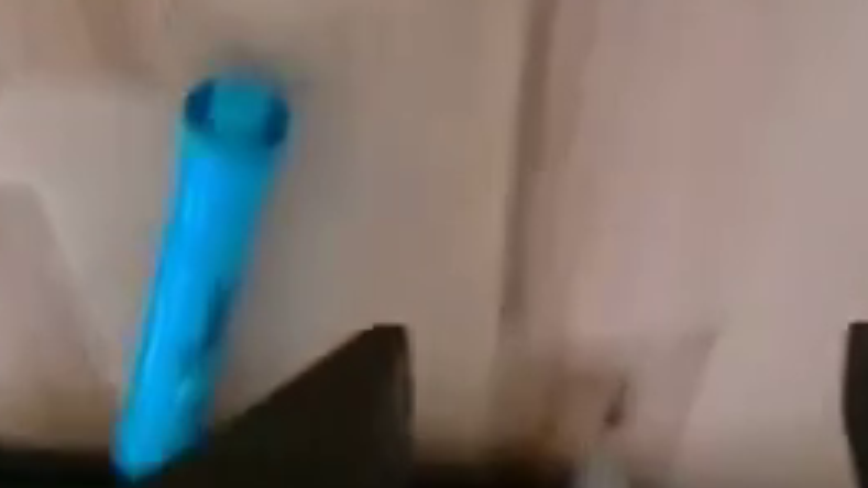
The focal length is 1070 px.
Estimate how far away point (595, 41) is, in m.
0.180
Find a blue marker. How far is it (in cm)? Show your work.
Location: (235, 117)
Edges: (156, 269), (240, 286)
Size in pixels = √((240 - 156)² + (286 - 269)²) = 86 px
Actual size ≈ 1.6 cm
Depth = focal length × actual size / size in pixels = 1070 × 1.6 / 86 = 19.9 cm
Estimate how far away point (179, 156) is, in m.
0.205
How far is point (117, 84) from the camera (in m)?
0.192
